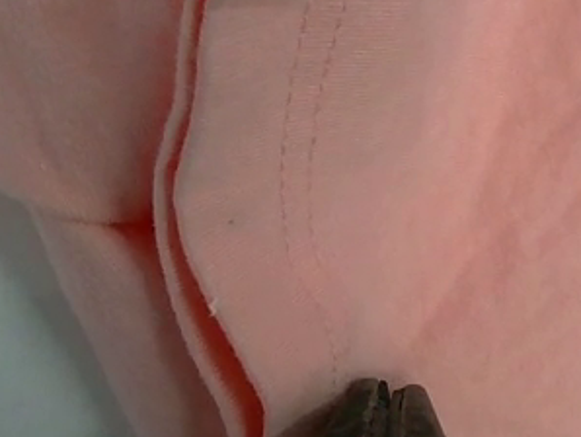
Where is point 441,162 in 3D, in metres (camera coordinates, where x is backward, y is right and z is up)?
(-0.149, 0.030, 0.011)

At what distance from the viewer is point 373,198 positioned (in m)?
0.14

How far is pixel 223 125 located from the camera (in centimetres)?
12.2

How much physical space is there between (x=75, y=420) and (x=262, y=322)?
0.03 m

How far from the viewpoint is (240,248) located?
125 mm

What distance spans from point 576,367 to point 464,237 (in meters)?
0.04

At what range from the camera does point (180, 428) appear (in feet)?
0.43

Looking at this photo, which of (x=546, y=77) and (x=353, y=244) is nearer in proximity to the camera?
(x=353, y=244)

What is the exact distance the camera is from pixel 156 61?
123 millimetres

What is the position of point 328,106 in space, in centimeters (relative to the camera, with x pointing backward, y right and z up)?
(-12.9, 0.7, 1.8)

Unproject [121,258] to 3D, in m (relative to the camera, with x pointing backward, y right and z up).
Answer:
(-0.125, -0.026, -0.007)

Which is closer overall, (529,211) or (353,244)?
(353,244)

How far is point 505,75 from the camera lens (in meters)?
0.16

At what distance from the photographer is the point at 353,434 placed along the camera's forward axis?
106mm

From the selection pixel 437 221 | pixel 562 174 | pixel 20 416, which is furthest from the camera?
pixel 562 174

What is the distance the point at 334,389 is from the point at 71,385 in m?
0.04

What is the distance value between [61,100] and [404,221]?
0.06 metres

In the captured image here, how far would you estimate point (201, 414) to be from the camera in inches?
5.17

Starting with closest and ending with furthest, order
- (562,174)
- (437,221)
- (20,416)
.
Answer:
(20,416), (437,221), (562,174)

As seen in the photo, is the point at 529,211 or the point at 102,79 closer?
the point at 102,79

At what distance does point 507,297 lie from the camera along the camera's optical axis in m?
0.16

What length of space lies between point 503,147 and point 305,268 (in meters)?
0.06

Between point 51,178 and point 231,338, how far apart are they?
1.40 inches
